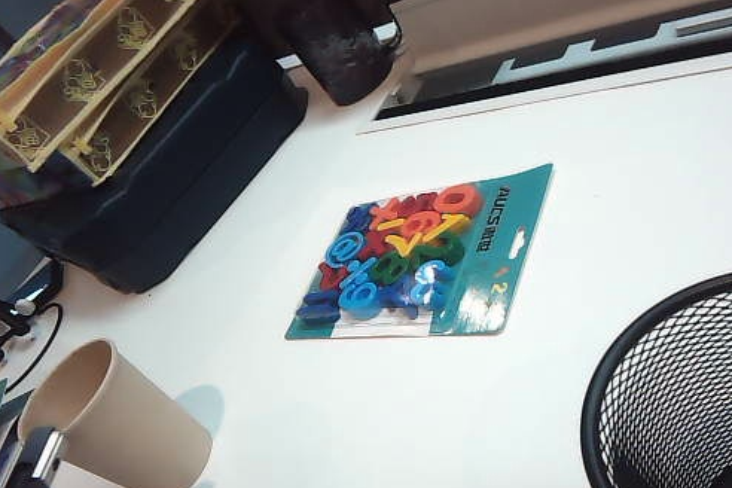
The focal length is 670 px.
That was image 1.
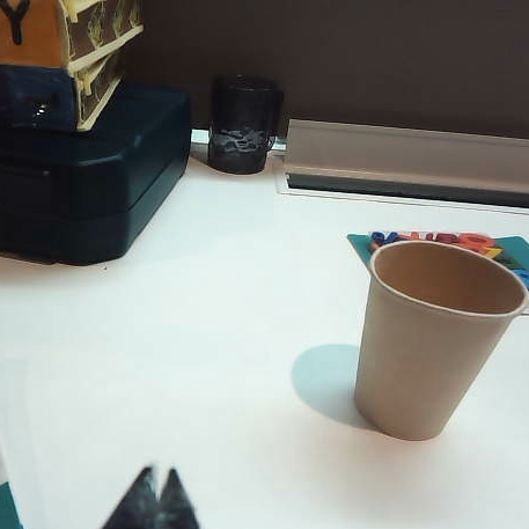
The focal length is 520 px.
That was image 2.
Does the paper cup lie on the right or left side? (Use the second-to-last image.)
Left
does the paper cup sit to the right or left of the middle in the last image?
Right
